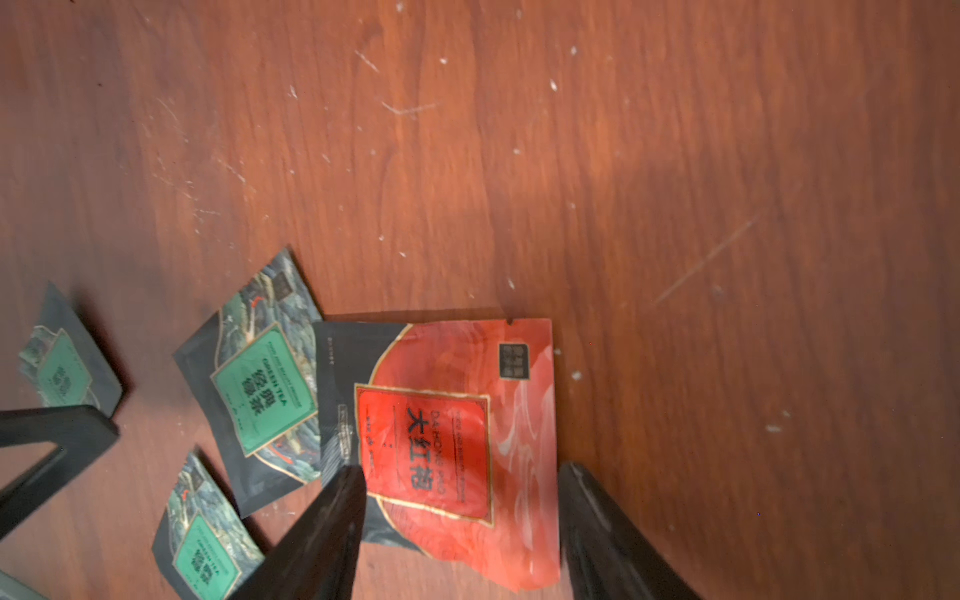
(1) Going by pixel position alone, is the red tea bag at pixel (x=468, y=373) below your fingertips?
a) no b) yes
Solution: a
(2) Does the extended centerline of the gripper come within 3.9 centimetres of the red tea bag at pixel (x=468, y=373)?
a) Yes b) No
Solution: a
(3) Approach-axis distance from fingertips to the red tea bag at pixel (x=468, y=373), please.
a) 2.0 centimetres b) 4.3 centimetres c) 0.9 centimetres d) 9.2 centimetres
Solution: a
